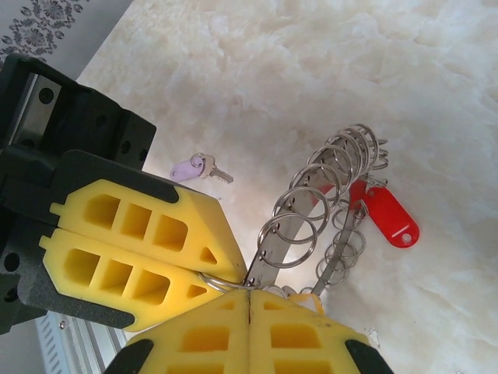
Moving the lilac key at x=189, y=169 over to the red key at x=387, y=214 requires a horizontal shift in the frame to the right.
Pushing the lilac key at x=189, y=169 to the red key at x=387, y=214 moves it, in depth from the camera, closer
